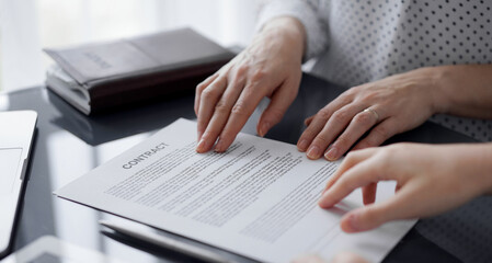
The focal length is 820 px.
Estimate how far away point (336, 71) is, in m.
1.014
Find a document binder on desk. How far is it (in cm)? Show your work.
Location: (133, 68)
Edges: (47, 83), (231, 53)
Size in the image = sqrt((231 - 47)^2 + (83 - 53)^2) = 186 px
Actual size: about 20.0 cm
Distance = focal length * actual size / size in the image = 820 * 20.0 / 186 = 88.2 cm
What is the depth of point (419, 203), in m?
0.639
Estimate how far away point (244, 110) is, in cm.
79.5
